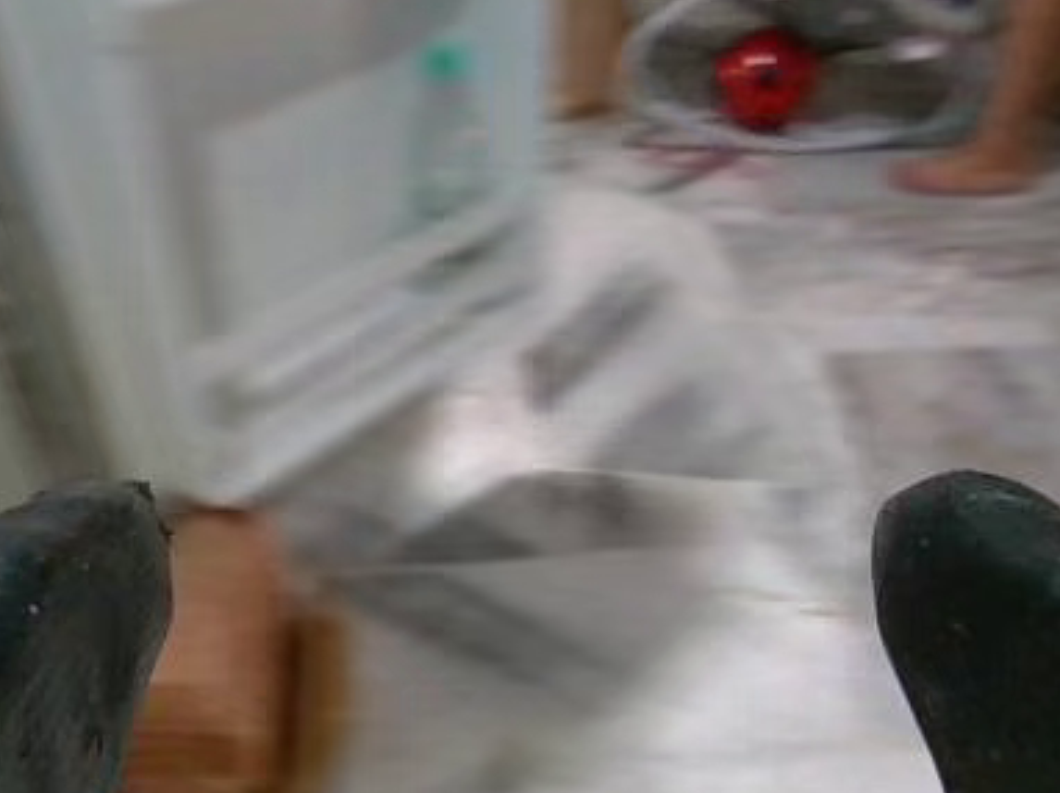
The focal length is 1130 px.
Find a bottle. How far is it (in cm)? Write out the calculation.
Location: (453, 156)
Edge pixels: (452, 45), (452, 214)
Apparent span = 214 − 45 = 169 px
Real span ≈ 13.2 cm
Depth = focal length × real span / apparent span = 1130 × 13.2 / 169 = 88.3 cm
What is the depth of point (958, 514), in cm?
8.9
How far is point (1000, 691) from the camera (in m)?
0.081
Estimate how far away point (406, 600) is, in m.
1.095
